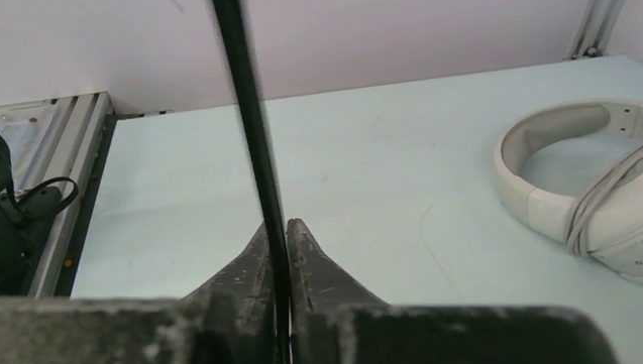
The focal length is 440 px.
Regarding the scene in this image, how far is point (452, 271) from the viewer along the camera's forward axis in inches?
14.21

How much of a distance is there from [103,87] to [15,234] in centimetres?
30.6

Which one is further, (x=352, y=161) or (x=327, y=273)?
(x=352, y=161)

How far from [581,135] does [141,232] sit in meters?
0.439

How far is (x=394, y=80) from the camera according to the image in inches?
26.72

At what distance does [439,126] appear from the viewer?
20.30 inches

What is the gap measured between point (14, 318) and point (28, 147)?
56.7cm

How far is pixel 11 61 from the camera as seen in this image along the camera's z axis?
0.539 m

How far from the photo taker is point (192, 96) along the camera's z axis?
2.046ft

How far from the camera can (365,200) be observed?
0.424 m

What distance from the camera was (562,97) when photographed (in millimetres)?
562

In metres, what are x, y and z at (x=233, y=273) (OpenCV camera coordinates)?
(-0.019, 0.020, 0.094)

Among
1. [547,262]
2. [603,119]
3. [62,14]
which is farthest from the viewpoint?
[62,14]

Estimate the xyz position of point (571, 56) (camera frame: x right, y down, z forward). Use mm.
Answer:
(390, -197, 710)

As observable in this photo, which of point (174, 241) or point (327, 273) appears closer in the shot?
point (327, 273)

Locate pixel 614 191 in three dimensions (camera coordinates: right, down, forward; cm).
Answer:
(20.6, 0.6, 32.5)

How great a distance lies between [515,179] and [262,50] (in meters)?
0.381

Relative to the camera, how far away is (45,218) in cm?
38.9

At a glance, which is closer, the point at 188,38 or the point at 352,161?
the point at 352,161

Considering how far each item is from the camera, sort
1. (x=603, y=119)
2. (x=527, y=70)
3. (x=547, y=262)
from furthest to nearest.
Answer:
(x=527, y=70) → (x=603, y=119) → (x=547, y=262)

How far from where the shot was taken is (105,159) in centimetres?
48.6

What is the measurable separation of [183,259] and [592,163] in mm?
410

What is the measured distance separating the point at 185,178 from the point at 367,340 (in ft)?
1.454
